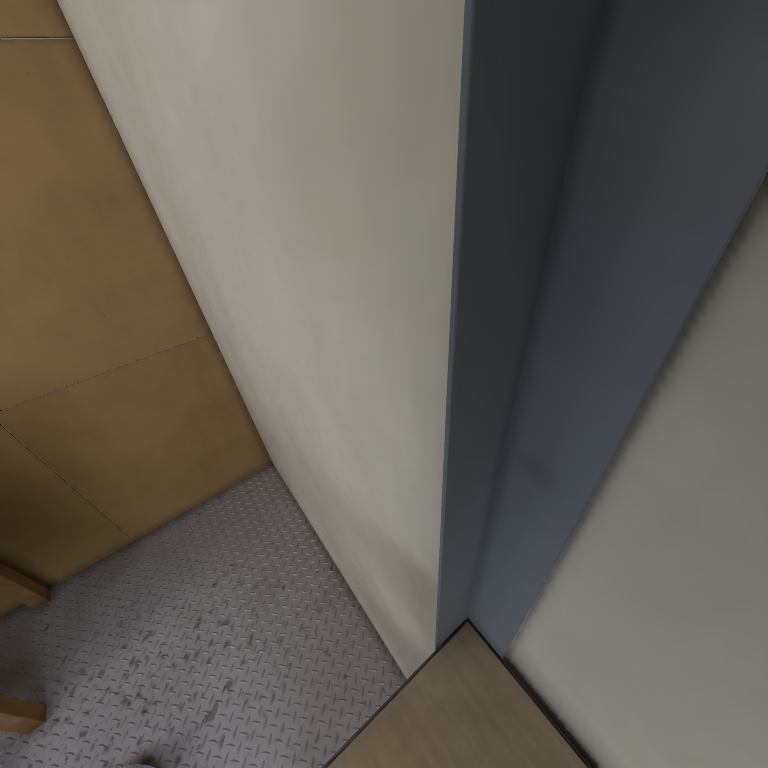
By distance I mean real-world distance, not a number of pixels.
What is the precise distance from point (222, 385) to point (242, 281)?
96.0 cm

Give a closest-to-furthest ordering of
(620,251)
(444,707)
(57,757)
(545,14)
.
(545,14)
(620,251)
(444,707)
(57,757)

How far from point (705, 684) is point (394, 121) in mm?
231

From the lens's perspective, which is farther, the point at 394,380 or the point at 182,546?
the point at 182,546

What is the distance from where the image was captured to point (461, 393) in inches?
4.09

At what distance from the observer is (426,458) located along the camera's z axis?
228 mm

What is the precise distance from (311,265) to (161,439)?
129.6 cm

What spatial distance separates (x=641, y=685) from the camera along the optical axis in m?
0.151

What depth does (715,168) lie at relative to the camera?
0.063 m

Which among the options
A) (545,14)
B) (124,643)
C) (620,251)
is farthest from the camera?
(124,643)

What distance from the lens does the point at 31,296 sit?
2.841 feet

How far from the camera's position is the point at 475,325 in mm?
91

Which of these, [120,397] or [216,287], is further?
[120,397]

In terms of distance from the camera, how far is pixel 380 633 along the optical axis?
3.361 ft

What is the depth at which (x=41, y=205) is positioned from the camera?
0.803 m

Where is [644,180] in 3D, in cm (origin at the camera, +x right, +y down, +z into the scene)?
(5.5, -4.3, 7.2)

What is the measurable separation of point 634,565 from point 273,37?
10.74 inches

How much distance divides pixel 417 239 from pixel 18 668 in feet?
5.855

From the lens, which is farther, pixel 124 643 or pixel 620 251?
pixel 124 643

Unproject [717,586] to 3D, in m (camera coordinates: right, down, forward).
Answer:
(0.100, 0.061, 0.102)

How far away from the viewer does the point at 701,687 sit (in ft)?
0.407

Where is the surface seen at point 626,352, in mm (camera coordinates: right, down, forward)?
(64, -8, 90)

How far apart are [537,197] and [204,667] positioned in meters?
1.450
